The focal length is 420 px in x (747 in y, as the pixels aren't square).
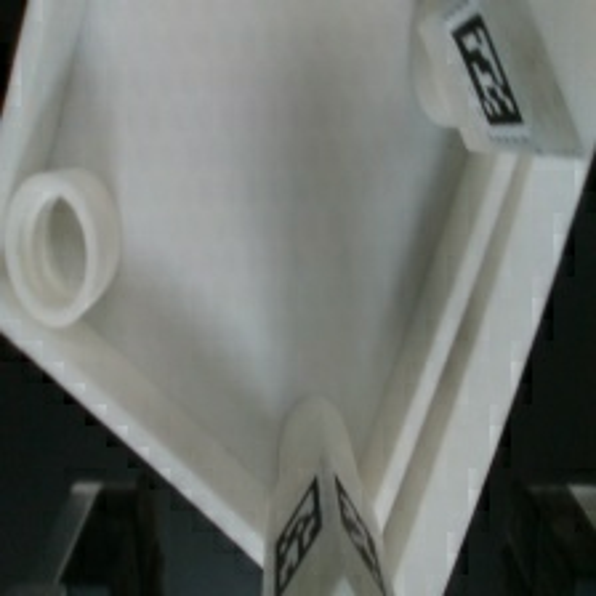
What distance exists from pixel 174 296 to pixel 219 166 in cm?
3.8

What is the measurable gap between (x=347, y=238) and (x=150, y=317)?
0.291 feet

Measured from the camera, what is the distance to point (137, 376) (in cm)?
18.4

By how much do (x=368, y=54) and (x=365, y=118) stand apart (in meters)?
0.01

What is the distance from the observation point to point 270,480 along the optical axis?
196mm

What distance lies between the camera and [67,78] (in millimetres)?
173

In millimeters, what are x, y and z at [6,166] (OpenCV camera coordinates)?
(-111, -27, 158)

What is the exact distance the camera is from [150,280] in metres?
0.18

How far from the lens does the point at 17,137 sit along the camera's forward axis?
158mm

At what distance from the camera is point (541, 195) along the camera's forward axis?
0.16 metres

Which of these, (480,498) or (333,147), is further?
(480,498)

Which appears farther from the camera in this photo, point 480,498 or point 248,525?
point 480,498

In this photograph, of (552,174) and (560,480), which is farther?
(560,480)

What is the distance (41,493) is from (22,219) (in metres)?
0.08

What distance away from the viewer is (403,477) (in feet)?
0.57

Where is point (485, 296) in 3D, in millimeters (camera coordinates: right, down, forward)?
(71, 1, 164)

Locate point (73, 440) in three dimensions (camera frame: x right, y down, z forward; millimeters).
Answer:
(-104, 38, 192)

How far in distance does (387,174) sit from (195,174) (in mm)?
82

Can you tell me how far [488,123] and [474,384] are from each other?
6.0 cm

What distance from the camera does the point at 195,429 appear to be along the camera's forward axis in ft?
0.61

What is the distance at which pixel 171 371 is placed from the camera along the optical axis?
7.40 inches
